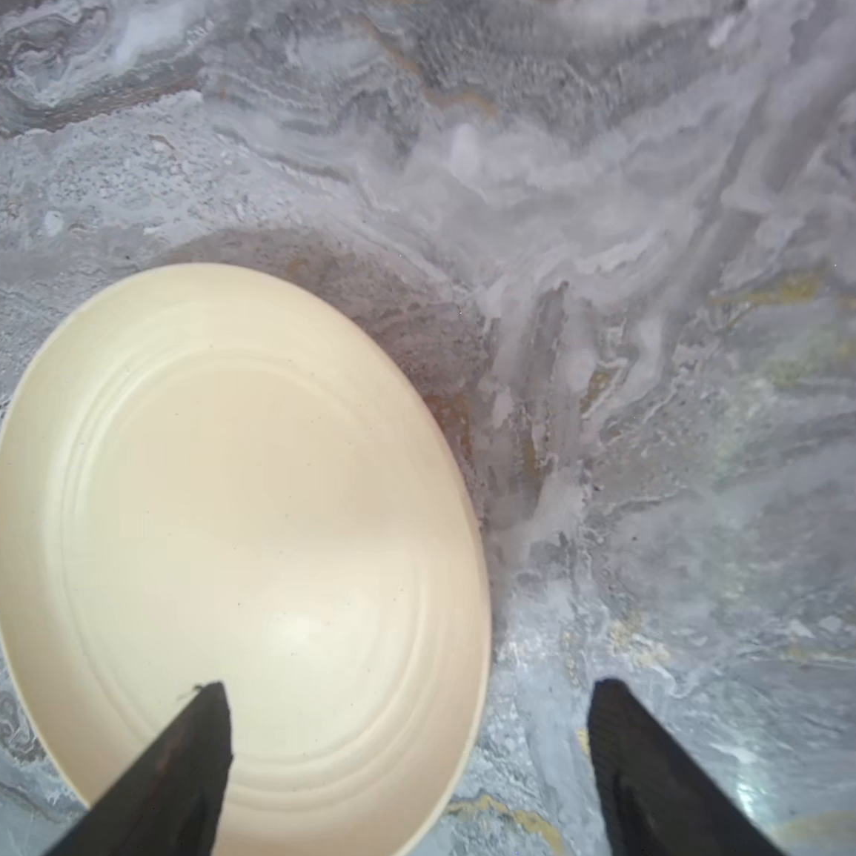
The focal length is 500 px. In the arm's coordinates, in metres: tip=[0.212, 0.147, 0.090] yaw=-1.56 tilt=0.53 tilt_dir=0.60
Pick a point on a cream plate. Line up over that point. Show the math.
Cream plate: pixel (233, 527)
Spot straight below the gripper: (469, 599)
Offset right in the image ≈ -0.092 m
Offset up in the image ≈ 0.012 m
Image right, in the arm's axes = (cos(yaw), sin(yaw)) = (cos(-1.56), sin(-1.56)) = (0.011, -1.000)
Image up, in the arm's axes = (-sin(yaw), cos(yaw)) = (1.000, 0.011)
Move = offset right × image right + offset up × image up = -0.092 × (0.011, -1.000) + 0.012 × (1.000, 0.011) = (0.011, 0.092) m
New position = tip + move = (0.212, 0.147) + (0.011, 0.092) = (0.223, 0.239) m
Length of the move = √(0.011² + 0.092²) = 0.093 m
Lined up before moving (within 0.02 m)? 0.093 ≥ 0.02, so no
